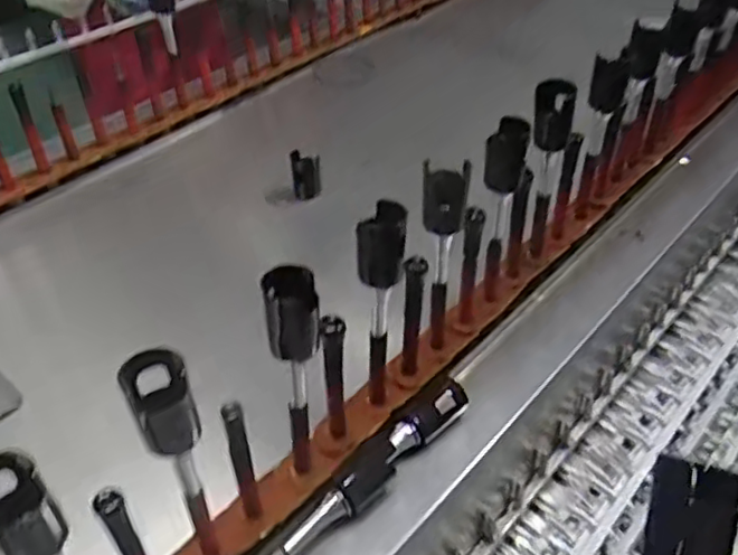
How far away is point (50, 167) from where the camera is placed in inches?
40.97

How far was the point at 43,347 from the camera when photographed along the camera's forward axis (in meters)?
1.095

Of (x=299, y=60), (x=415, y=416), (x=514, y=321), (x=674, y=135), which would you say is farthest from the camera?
(x=299, y=60)

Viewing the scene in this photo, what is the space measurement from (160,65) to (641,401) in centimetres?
83.9

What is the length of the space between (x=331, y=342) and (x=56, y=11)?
1037mm

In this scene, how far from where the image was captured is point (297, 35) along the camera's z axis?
1.298m

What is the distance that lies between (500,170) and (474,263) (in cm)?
9.9

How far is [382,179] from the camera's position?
1303 millimetres

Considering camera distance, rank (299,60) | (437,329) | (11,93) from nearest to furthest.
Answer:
(437,329), (11,93), (299,60)

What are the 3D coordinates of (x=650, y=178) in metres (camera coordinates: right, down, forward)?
(0.399, -0.141, 1.042)

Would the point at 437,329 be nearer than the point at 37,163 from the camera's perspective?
Yes

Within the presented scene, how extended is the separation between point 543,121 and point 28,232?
723 millimetres

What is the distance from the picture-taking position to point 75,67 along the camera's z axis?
1040 mm

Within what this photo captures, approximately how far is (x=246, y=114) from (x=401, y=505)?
0.741 meters

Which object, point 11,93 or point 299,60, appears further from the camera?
point 299,60

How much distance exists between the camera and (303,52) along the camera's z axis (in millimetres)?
1303

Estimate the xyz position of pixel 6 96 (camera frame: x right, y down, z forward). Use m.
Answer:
(-0.476, -0.237, 0.962)

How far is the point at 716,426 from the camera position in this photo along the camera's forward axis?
36.40 inches

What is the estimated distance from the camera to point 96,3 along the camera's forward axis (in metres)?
1.302

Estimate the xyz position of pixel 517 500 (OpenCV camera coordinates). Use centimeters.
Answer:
(16.8, 25.3, 83.1)

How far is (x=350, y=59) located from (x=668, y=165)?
56.5cm

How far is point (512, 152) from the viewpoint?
2.316ft

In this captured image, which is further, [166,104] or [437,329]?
[166,104]
